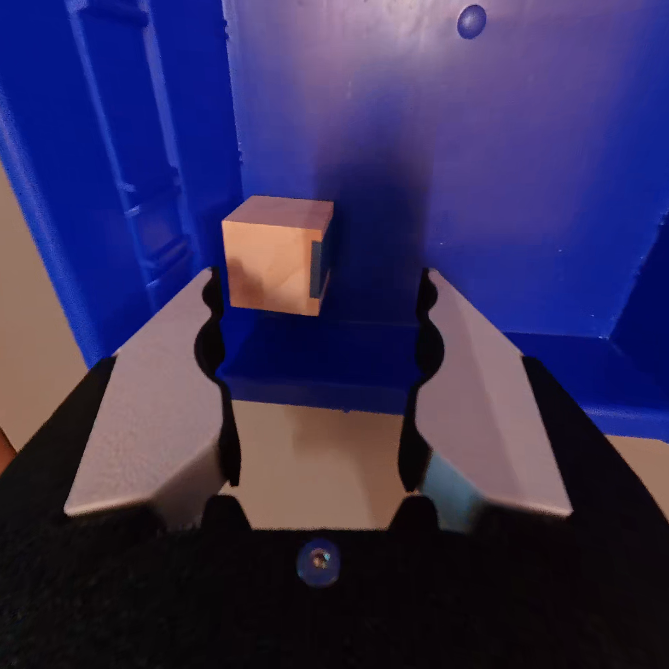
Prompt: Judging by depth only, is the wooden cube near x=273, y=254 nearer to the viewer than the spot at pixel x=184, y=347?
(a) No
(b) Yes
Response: a

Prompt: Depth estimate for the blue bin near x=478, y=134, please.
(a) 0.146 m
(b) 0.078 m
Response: a

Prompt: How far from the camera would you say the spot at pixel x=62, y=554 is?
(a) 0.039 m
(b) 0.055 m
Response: b

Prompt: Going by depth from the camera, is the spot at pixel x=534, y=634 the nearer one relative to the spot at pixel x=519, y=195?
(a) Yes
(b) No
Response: a

